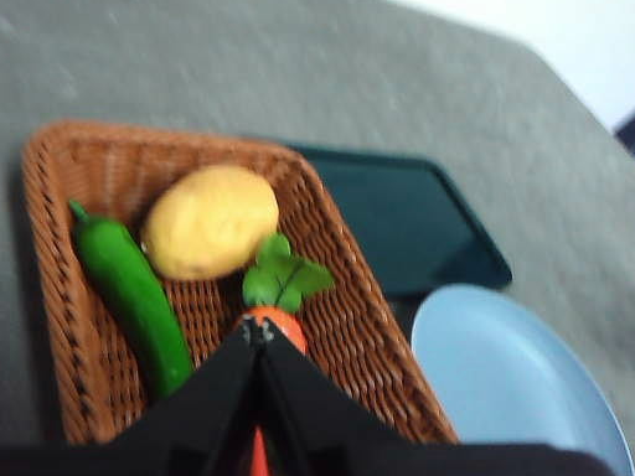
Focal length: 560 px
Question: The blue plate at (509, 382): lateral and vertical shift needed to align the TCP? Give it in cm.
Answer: It needs 20.1 centimetres to the right and 20.7 centimetres down.

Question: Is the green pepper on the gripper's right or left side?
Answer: Left, as far as I can tell.

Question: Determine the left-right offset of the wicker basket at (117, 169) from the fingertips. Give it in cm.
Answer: Just about 8.5 centimetres to the left.

